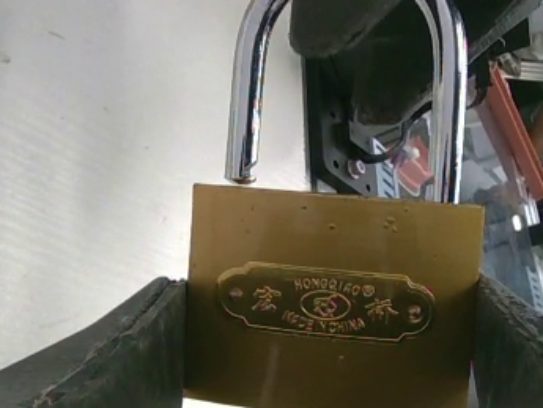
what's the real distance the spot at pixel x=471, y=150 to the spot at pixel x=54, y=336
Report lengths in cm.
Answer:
Around 57.8 cm.
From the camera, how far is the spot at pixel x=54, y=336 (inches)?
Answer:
Around 8.5 in.
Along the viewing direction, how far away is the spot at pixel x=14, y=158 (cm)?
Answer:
Around 22.7 cm.
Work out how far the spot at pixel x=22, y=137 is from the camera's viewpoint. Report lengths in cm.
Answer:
Around 23.2 cm.
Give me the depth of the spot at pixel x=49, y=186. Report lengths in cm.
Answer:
Around 23.4 cm.
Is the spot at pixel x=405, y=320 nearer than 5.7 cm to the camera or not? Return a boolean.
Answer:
False
